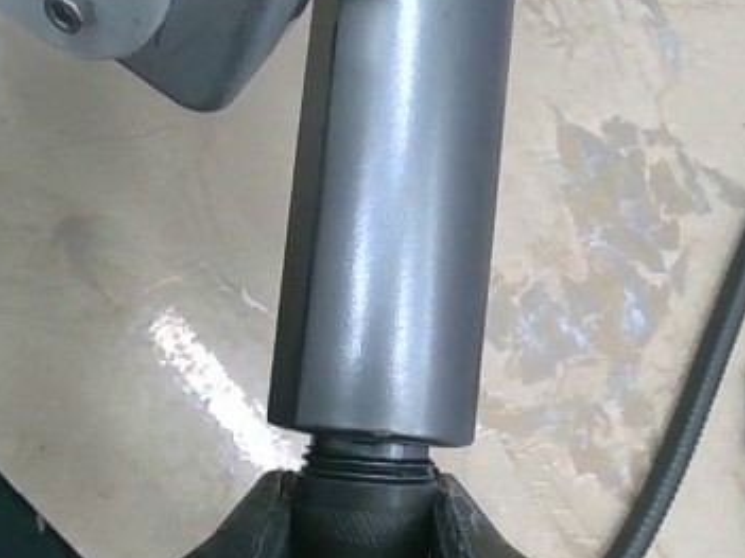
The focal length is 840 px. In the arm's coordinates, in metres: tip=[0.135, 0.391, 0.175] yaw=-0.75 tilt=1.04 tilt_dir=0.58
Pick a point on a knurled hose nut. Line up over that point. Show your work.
Knurled hose nut: at (364, 552)
Where the gripper would land: (361, 491)
Gap right in the picture ≈ -0.008 m
Gap up in the picture ≈ -0.009 m
Picture right, in the arm's axes = (cos(yaw), sin(yaw)) = (cos(-0.75), sin(-0.75)) = (0.732, -0.682)
Picture up, in the arm's axes = (-sin(yaw), cos(yaw)) = (0.682, 0.732)
Move = gap right × picture right + gap up × picture up = -0.008 × (0.732, -0.682) + (-0.009) × (0.682, 0.732) = (-0.012, -0.001) m
Target = tip + move = (0.135, 0.391) + (-0.012, -0.001) = (0.123, 0.390) m
Distance to move = √((-0.012)² + (-0.001)²) = 0.012 m
Already lined up (within 0.02 m)? 0.012 < 0.02, so yes
